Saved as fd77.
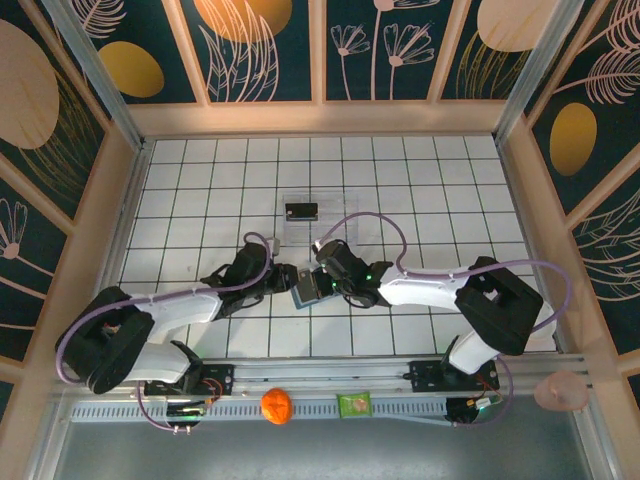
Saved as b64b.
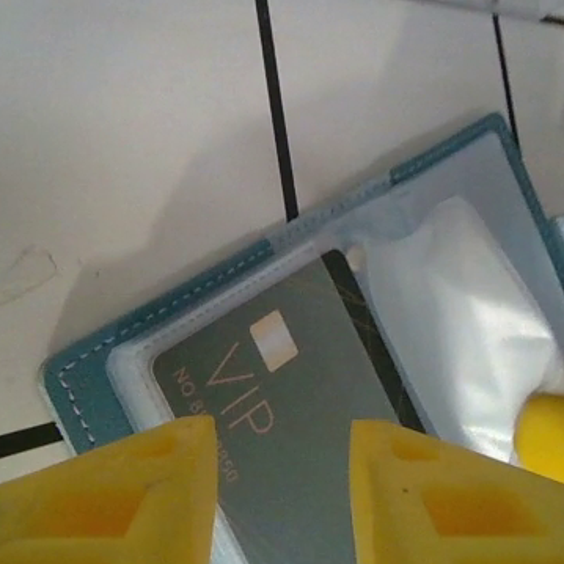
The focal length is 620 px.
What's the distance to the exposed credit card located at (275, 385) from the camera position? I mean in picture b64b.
The camera depth at the exposed credit card located at (275, 385) is 13.2 cm.
